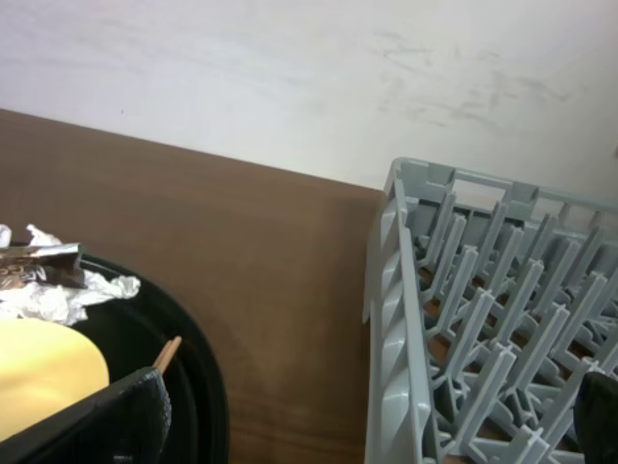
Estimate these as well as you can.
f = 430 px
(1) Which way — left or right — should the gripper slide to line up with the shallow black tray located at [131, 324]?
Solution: left
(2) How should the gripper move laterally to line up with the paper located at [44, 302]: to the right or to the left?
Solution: left
